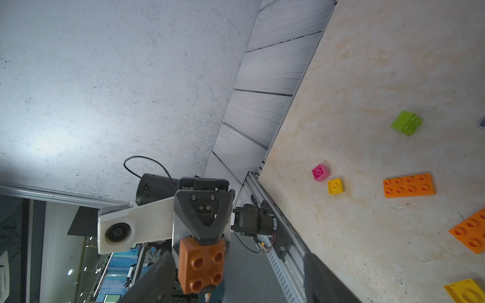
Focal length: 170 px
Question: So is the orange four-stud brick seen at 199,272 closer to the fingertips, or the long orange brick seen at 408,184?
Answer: the orange four-stud brick

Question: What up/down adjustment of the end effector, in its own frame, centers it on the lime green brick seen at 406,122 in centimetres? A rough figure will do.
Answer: 1 cm up

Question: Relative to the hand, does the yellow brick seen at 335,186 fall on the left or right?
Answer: right

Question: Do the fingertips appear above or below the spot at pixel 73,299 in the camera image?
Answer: above

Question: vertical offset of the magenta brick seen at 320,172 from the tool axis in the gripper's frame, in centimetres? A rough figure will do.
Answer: 14 cm down

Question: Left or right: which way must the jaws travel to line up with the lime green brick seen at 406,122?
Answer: right

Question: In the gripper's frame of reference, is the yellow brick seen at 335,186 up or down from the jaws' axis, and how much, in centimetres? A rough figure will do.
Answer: 15 cm down

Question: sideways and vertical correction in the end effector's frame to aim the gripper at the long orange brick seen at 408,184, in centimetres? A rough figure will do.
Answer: 29 cm right and 8 cm down

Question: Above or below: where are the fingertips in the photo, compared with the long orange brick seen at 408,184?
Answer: below

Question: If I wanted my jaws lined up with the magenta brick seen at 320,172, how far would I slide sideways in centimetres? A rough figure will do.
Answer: 21 cm right

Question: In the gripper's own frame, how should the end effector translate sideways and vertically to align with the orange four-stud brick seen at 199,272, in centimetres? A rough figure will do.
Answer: 3 cm left and 4 cm down

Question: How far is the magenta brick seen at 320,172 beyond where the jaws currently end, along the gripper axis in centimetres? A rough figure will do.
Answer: 32 cm

